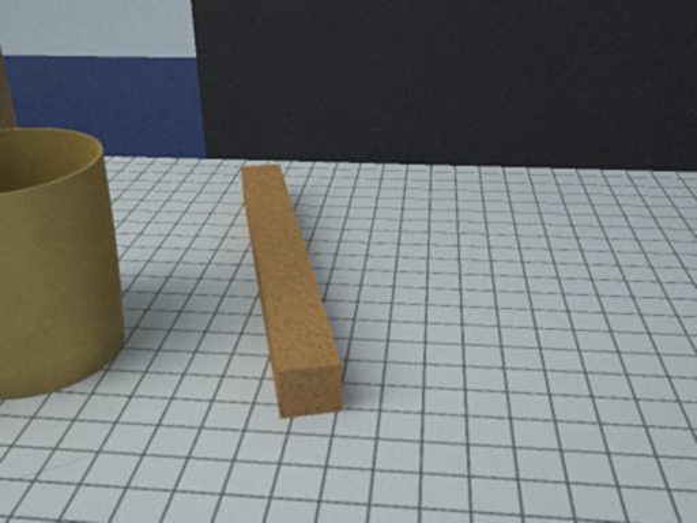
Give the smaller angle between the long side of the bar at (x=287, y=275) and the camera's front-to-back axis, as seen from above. 10 deg.
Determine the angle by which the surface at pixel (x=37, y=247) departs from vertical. 1 deg.
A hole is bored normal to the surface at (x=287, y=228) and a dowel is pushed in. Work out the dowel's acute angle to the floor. 90 deg.
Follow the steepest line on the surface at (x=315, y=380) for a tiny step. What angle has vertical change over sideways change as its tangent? 90 deg.
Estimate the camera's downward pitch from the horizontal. 27 deg.
